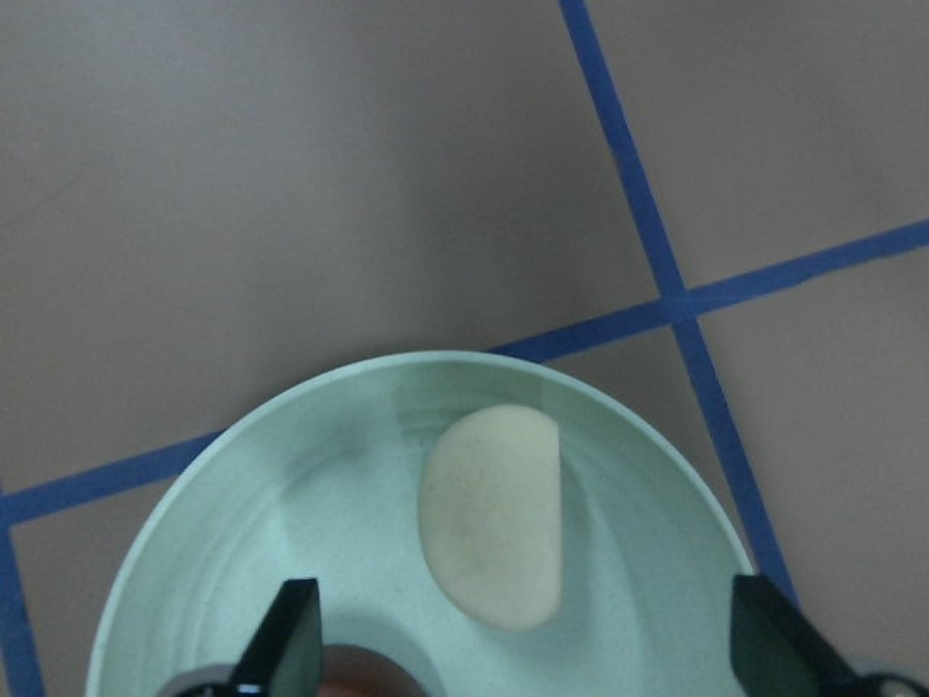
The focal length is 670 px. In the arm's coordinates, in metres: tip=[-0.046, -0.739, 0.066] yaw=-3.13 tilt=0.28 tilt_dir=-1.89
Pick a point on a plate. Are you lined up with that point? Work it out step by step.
Plate: at (305, 490)
Spot straight below the gripper: (506, 575)
Offset right in the image ~ -0.060 m
Offset up in the image ~ 0.022 m
Image right, in the arm's axes = (cos(yaw), sin(yaw)) = (cos(-3.13), sin(-3.13)) = (-1.000, -0.012)
Image up, in the arm's axes = (-sin(yaw), cos(yaw)) = (0.012, -1.000)
Move = offset right * image right + offset up * image up = -0.060 * (-1.000, -0.012) + 0.022 * (0.012, -1.000) = (0.060, -0.021) m
New position = tip + move = (-0.046, -0.739) + (0.060, -0.021) = (0.014, -0.760) m
Length of the move = sqrt(0.060**2 + (-0.021)**2) = 0.064 m
Lined up (within 0.02 m)? 0.064 >= 0.02, so no
